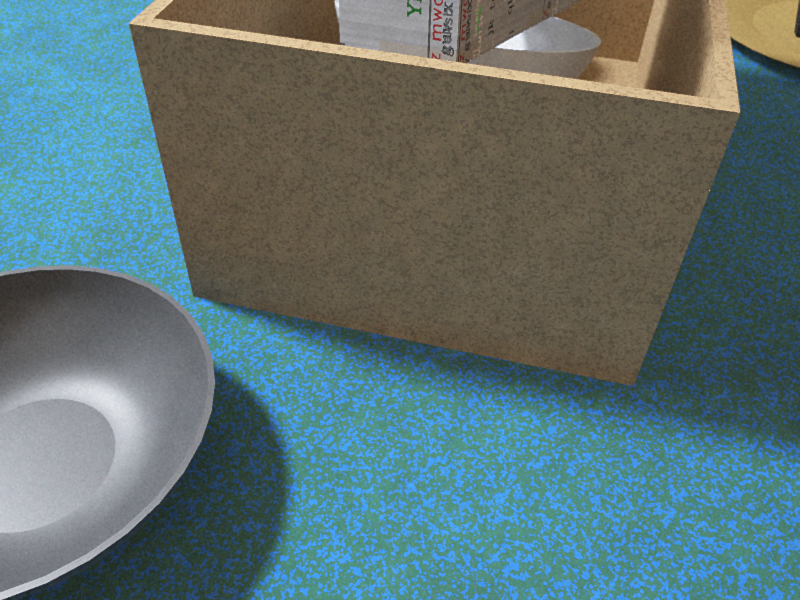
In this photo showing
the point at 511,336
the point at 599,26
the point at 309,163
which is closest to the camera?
the point at 309,163

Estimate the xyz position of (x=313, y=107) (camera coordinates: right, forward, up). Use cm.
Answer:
(-3.9, 34.1, 8.7)

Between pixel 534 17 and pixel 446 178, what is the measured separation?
14.3 cm

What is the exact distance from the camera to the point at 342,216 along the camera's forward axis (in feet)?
1.25

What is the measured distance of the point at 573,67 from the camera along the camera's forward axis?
0.44m

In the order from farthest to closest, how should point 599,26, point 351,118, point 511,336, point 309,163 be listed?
point 599,26 > point 511,336 > point 309,163 > point 351,118

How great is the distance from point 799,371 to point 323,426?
0.877 feet

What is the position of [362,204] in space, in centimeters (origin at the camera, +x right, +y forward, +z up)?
(-1.8, 37.3, 4.7)

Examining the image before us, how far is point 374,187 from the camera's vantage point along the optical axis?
0.36m

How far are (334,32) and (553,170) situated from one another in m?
0.33

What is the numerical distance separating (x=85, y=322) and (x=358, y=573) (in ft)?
0.65

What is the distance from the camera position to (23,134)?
0.57 m

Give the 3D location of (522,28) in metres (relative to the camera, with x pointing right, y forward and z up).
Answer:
(0.068, 0.418, 0.150)

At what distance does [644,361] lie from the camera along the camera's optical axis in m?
0.43

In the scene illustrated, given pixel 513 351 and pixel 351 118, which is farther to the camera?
pixel 513 351

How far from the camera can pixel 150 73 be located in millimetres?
350

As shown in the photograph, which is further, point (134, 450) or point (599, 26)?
point (599, 26)

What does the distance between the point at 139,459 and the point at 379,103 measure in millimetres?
205

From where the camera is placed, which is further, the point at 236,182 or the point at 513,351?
the point at 513,351

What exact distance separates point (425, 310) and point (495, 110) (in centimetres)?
13.0

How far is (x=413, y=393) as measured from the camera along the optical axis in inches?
16.02

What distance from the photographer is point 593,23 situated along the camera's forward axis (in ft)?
2.15

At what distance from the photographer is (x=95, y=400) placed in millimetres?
393
